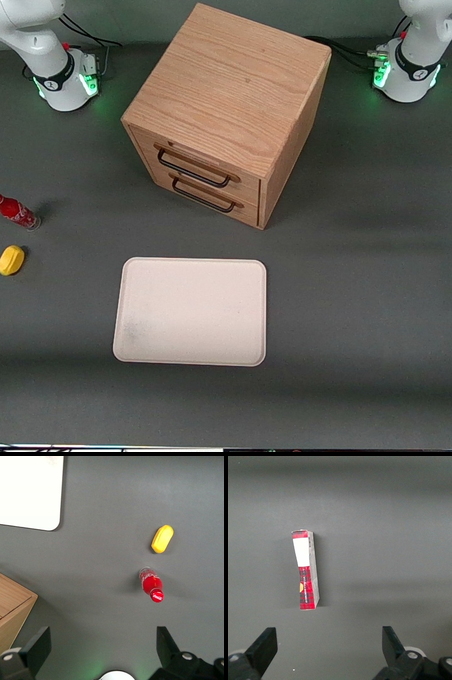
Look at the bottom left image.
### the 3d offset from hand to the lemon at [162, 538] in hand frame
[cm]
right: 14.6, up: 9.0 and forward: 36.3

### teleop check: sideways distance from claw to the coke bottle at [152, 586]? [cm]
right: 10.3

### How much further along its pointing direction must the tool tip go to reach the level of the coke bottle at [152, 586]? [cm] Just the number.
27.8

